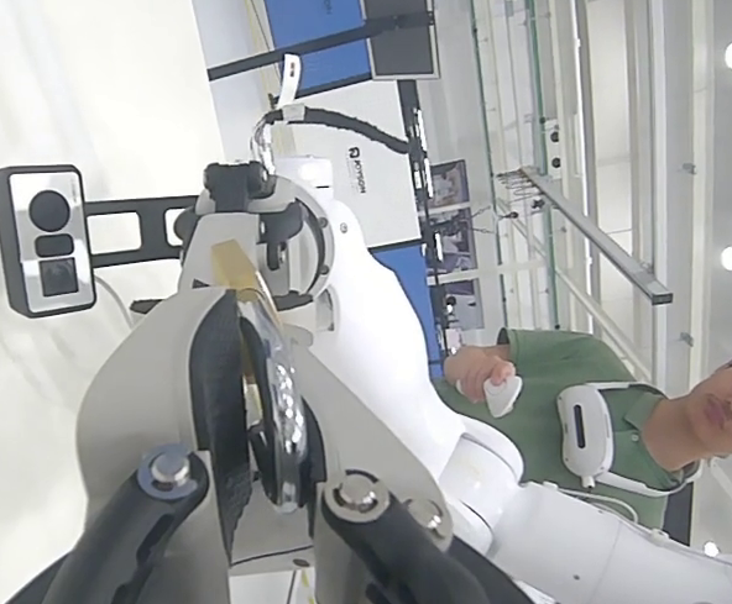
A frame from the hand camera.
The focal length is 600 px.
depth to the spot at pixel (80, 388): 422 millimeters.
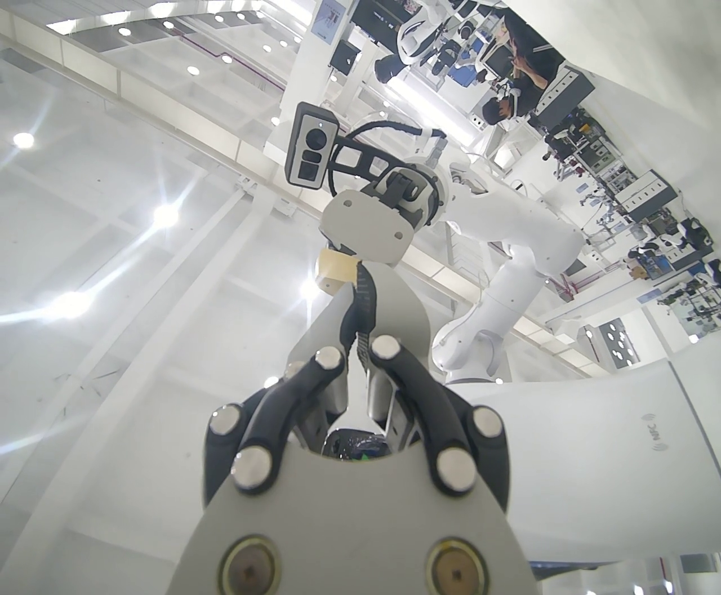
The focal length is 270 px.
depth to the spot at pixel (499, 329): 561 millimeters.
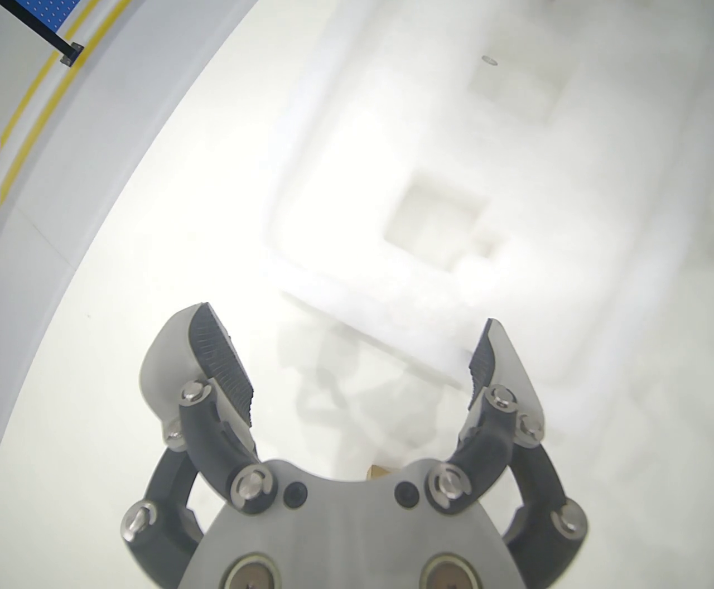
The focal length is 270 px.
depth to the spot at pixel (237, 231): 187 millimeters.
